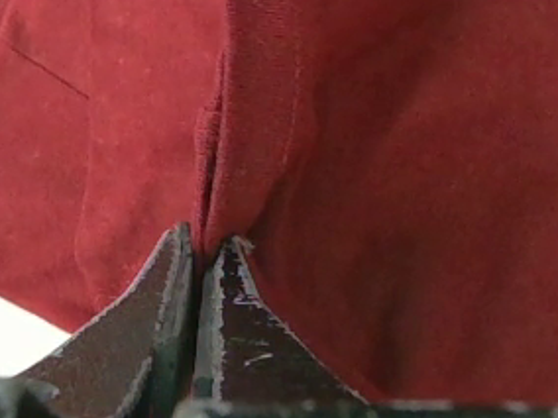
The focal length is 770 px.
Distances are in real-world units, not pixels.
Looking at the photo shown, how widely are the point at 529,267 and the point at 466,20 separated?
0.07 m

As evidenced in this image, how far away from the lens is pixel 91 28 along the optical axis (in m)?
0.29

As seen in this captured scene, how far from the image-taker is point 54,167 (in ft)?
0.98

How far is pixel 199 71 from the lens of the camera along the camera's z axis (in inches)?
10.51

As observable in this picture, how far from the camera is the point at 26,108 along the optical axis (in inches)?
12.04

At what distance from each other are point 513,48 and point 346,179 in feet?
0.19

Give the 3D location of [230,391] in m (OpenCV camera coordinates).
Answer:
(-0.005, 0.018, 0.078)

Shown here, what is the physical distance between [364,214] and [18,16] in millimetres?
185

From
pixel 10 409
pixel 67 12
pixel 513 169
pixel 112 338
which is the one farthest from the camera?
pixel 67 12

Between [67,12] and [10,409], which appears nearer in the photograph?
[10,409]

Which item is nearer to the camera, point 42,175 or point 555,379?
point 555,379

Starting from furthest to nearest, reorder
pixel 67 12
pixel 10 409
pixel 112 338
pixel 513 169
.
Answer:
pixel 67 12
pixel 513 169
pixel 112 338
pixel 10 409

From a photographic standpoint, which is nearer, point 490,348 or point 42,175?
point 490,348

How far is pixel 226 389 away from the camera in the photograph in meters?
0.08

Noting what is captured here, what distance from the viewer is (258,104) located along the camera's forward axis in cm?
13.5

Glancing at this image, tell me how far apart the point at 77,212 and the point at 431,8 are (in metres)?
0.16

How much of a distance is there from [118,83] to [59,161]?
4.2 centimetres

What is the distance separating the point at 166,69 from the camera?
274 mm

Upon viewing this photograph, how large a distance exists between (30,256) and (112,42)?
0.305 ft

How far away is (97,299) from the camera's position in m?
0.29

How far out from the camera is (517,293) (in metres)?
0.21

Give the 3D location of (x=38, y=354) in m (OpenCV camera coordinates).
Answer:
(-0.098, 0.059, 0.312)

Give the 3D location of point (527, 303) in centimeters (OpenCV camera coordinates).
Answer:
(6.6, 2.5, 21.1)
